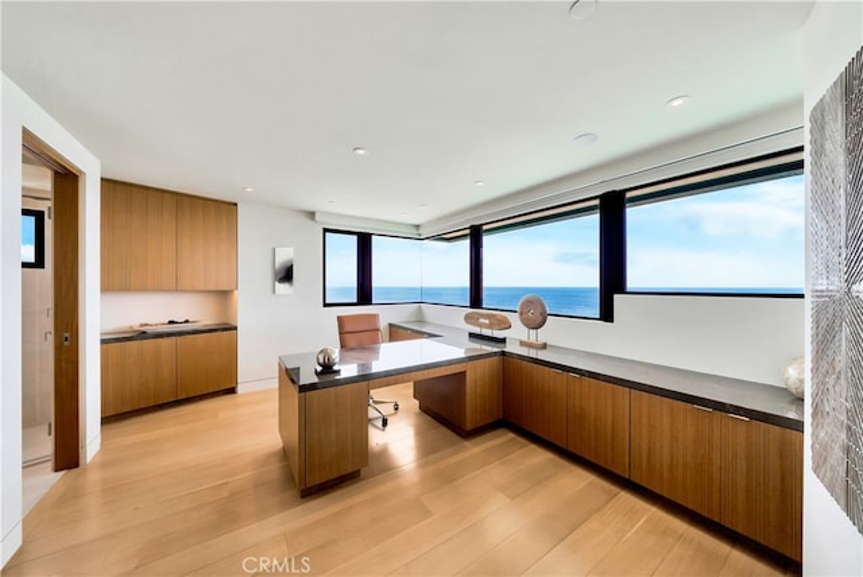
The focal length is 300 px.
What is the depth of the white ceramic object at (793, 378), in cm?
167.6
